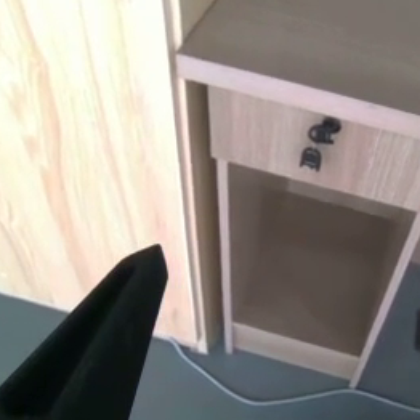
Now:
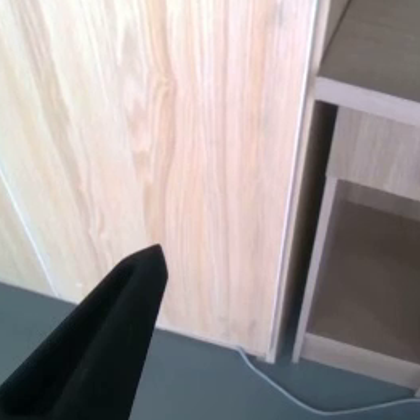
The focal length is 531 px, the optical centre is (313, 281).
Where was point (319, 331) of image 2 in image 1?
[247, 320]
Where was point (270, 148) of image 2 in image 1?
[148, 129]
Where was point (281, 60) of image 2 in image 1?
[139, 37]
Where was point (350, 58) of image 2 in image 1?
[217, 36]
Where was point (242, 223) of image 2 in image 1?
[141, 208]
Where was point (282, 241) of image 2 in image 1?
[182, 226]
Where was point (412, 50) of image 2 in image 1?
[286, 28]
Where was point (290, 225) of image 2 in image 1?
[187, 209]
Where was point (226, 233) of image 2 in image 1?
[128, 219]
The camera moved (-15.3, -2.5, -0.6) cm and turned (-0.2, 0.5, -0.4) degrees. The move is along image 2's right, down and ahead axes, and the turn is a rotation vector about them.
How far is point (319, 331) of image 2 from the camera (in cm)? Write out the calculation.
Match in image 1: (247, 320)
Lens distortion: small
With the camera's turn undone = (247, 320) rotated by (0.2, -0.5, 0.4) degrees = (242, 318)
Shift in x = 242 − 319 = -77 px
Pixels from centre = 242 − 313 = -71 px
Depth = (focal length × move right − pixels from centre × move ahead) ÷ shift = (531 × (-15.3) − (-71) × (-0.6)) ÷ (-77) = (-8124.3 − 42.6) ÷ (-77) = -8166.9 ÷ (-77) = 106.1 cm
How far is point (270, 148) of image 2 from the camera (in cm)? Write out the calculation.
Match in image 1: (148, 129)
Lens distortion: small
With the camera's turn undone = (148, 129) rotated by (0.2, -0.5, 0.4) degrees = (144, 125)
Shift in x = 144 − 270 = -126 px
Pixels from centre = 144 − 313 = -169 px
Depth = (focal length × move right − pixels from centre × move ahead) ÷ shift = (531 × (-15.3) − (-169) × (-0.6)) ÷ (-126) = (-8124.3 − 101.4) ÷ (-126) = -8225.7 ÷ (-126) = 65.3 cm
